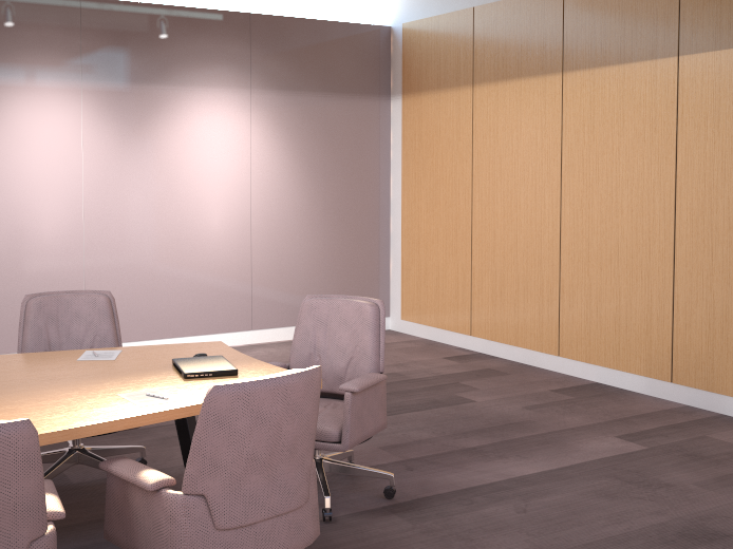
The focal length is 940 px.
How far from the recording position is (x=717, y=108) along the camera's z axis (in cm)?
619

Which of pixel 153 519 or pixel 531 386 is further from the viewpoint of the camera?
pixel 531 386

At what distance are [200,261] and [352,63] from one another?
2.45 m

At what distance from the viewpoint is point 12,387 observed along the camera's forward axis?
3645 mm

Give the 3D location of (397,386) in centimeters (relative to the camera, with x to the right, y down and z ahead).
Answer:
(23, 83, 703)

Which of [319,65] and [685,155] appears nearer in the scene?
[685,155]

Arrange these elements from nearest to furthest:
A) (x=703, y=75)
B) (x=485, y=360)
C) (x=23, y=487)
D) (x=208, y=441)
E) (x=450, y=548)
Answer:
1. (x=23, y=487)
2. (x=208, y=441)
3. (x=450, y=548)
4. (x=703, y=75)
5. (x=485, y=360)

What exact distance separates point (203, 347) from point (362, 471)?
99cm

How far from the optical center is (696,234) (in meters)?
6.40

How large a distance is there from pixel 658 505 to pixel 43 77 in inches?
220

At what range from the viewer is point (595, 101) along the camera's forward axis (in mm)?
7058

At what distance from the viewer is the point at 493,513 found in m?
4.47

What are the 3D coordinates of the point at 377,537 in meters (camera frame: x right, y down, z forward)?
(0.05, 1.15, 4.16)

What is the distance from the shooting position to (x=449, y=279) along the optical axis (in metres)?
8.67

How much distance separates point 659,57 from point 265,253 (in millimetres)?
3903

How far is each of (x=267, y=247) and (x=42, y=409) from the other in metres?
5.42

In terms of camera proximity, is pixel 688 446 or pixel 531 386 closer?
pixel 688 446

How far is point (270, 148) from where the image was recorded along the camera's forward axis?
861 cm

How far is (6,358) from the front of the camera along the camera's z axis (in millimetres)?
4214

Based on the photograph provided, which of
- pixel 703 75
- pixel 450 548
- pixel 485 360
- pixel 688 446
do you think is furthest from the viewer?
pixel 485 360

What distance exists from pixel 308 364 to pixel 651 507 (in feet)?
5.86

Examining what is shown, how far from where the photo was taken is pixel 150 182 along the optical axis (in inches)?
315

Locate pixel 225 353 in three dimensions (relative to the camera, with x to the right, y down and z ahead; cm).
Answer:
(-66, 37, 438)
